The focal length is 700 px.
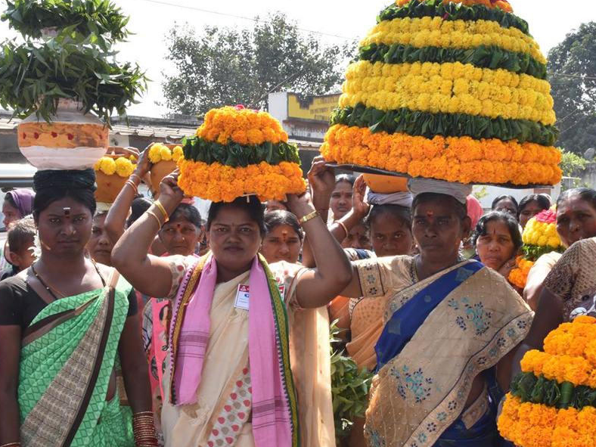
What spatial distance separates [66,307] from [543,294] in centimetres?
240

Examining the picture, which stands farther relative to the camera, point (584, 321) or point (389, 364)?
point (389, 364)

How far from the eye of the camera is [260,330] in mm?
3468

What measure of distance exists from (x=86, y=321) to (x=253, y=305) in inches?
32.7

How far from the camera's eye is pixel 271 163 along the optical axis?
345 centimetres

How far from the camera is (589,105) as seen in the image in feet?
136

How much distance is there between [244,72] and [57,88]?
31.7 m

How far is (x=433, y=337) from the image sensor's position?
3.59 m

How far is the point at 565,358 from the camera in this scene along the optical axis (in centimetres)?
269

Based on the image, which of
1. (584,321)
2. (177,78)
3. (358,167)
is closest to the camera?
(584,321)

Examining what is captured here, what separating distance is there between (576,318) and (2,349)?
8.42ft

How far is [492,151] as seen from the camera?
3143 millimetres

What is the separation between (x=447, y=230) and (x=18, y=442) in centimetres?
235

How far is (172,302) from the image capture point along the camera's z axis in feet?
12.2

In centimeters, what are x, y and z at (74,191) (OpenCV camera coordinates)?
(-117, -17, 358)

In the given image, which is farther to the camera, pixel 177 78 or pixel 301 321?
pixel 177 78

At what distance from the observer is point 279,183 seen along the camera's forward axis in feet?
11.1

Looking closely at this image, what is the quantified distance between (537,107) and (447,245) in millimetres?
819

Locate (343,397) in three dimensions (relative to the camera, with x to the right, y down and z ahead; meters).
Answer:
(0.27, 1.04, 4.18)

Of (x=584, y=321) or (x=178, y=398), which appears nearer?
(x=584, y=321)

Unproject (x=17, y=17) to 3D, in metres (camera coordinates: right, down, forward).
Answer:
(-1.51, -1.11, 3.66)

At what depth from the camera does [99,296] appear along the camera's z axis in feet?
11.4

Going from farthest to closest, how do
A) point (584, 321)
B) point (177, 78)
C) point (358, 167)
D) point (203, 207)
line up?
point (177, 78) > point (203, 207) > point (358, 167) > point (584, 321)
